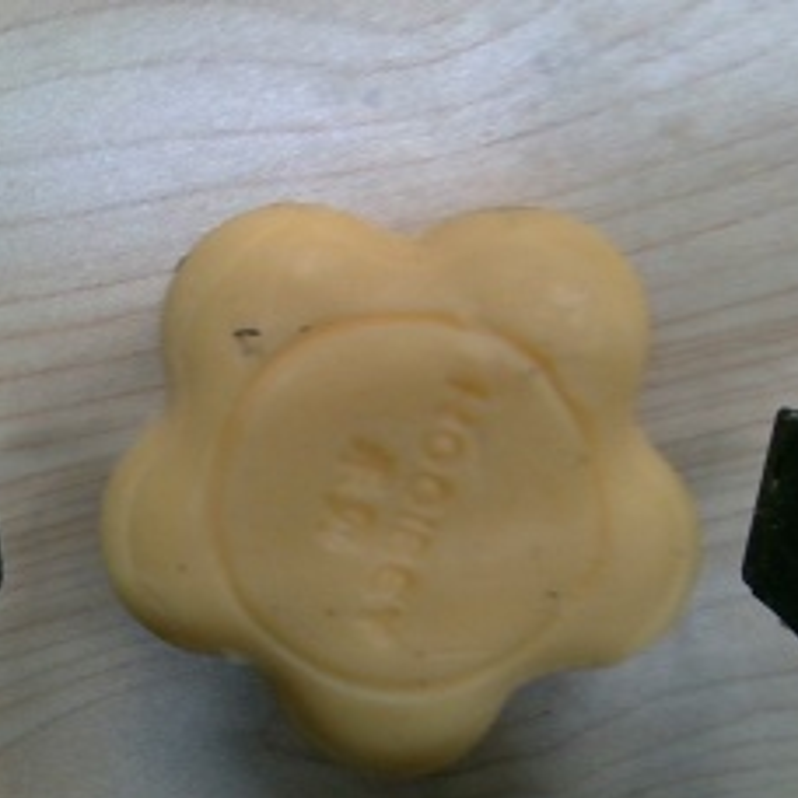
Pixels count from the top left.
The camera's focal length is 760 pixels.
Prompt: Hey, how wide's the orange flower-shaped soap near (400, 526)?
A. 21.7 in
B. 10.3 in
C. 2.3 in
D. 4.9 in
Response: C

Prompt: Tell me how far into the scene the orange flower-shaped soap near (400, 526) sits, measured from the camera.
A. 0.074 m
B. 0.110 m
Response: A

